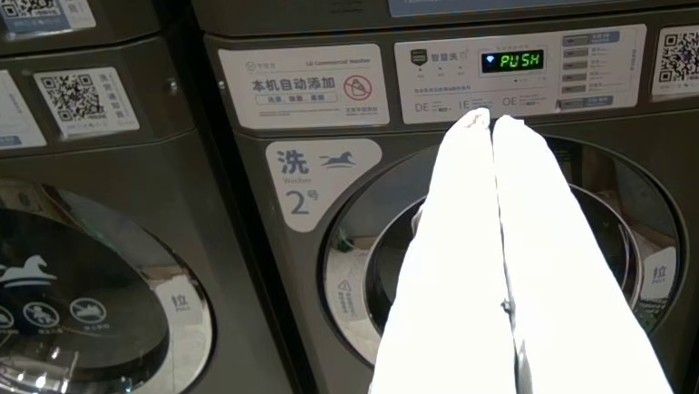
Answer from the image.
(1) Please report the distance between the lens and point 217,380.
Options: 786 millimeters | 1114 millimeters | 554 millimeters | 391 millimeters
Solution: 1114 millimeters
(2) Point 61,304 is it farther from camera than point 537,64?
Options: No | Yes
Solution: Yes
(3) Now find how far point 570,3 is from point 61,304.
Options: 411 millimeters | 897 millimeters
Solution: 897 millimeters
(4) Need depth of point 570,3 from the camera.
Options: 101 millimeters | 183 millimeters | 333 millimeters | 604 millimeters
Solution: 604 millimeters
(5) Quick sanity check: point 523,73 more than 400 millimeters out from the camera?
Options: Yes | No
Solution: Yes
